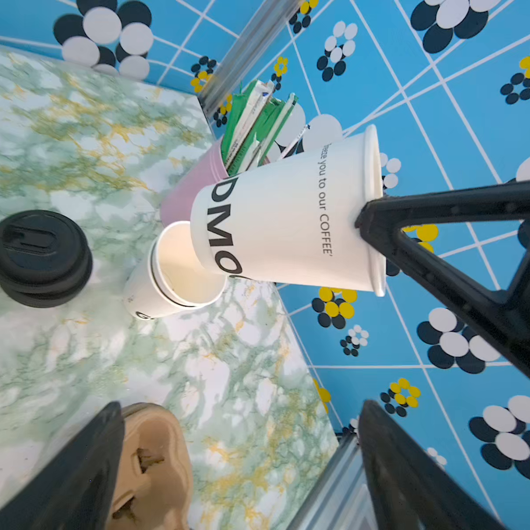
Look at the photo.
For the next grasp on the sip lid, shift left or shift right?
left

How far are the pincers' tips from the cup at (273, 219), in centimeters? No need to be exact. Number only.
9

How far forward until the jaws are level with the sip lid, in centimeters? No need to be exact. Number only.
20

